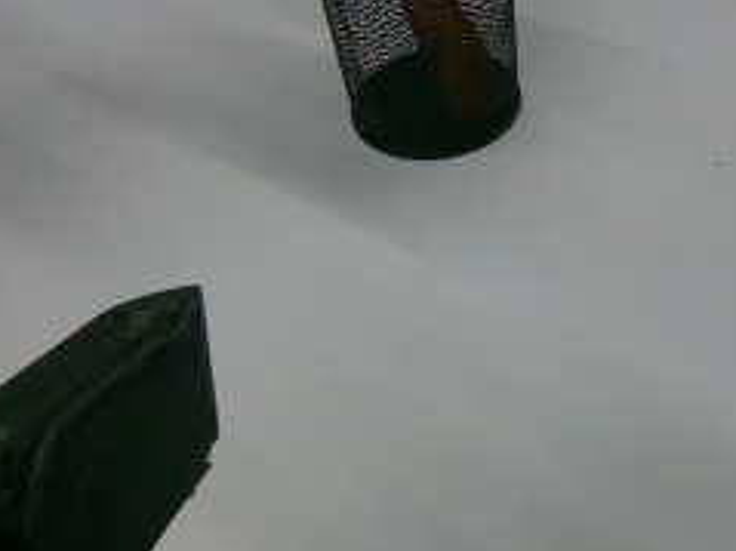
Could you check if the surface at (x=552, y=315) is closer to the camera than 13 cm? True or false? false
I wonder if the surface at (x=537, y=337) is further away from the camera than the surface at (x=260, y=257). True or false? false
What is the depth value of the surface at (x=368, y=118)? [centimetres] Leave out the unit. 30.1
